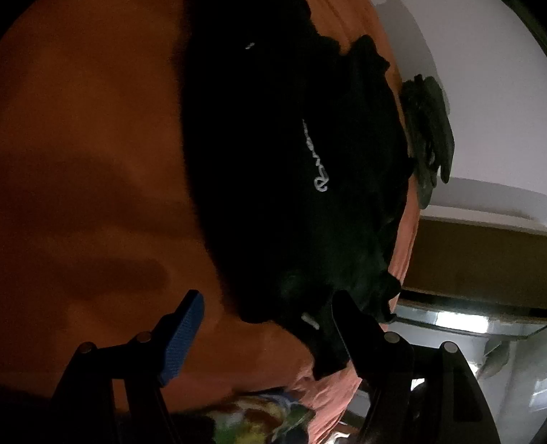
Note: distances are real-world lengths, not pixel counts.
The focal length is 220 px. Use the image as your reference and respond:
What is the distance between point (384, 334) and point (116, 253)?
0.12 m

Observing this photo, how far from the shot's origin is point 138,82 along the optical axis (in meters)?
0.08

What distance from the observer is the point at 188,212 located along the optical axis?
11.4cm

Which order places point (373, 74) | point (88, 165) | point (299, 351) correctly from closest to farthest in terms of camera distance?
point (88, 165) < point (299, 351) < point (373, 74)

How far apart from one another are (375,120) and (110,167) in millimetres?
345

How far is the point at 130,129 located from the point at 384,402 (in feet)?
0.46

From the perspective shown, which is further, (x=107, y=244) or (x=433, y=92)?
(x=433, y=92)

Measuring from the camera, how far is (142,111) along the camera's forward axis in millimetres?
84

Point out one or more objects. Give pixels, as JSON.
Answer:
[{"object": "orange blanket", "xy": [83, 152]}, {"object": "black garment", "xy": [287, 162]}, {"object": "wooden board", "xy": [485, 262]}, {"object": "patterned cloth", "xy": [255, 421]}]

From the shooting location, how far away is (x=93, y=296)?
0.243ft

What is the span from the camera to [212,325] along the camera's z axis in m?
0.13

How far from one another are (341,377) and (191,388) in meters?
0.35

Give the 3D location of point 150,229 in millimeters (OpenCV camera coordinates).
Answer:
(-61, 3, 98)

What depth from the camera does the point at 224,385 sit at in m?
0.14

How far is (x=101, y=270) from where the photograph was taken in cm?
7.8

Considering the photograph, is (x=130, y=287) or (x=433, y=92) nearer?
(x=130, y=287)

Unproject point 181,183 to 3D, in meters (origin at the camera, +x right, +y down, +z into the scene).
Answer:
(-0.049, -0.021, 0.109)

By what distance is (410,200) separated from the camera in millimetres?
582
